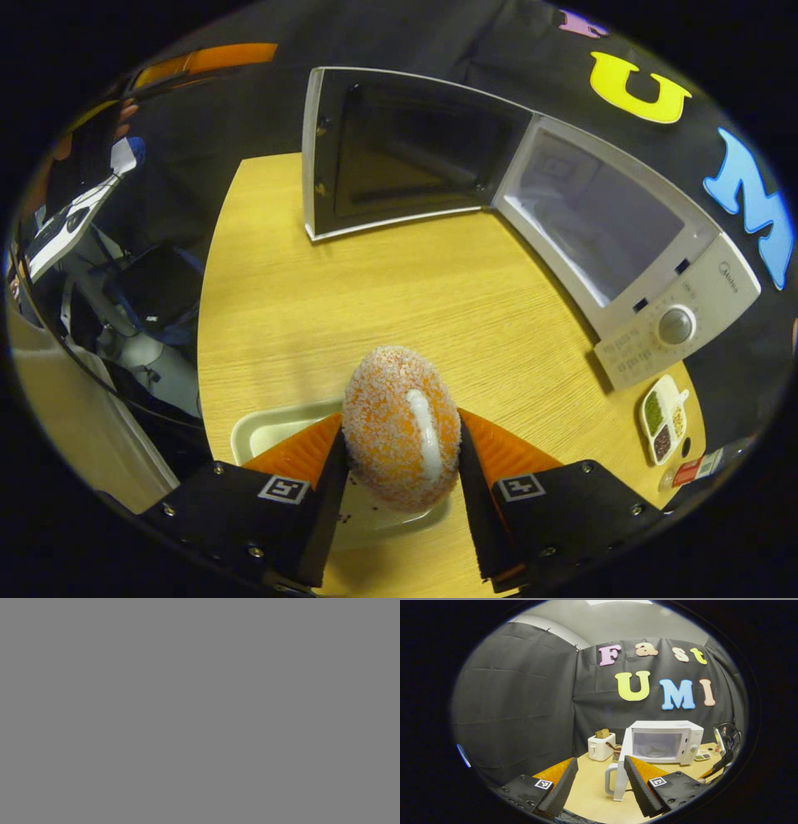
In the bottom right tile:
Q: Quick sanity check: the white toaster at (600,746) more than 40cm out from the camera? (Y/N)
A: Y
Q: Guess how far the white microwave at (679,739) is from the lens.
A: 40.7cm from the camera.
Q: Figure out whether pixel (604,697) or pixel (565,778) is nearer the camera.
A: Pixel (565,778) is nearer.
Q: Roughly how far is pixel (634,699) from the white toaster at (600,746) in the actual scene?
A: It's about 59.1cm.
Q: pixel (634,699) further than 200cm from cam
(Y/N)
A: N
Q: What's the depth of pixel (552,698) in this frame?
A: 87.9cm from the camera.
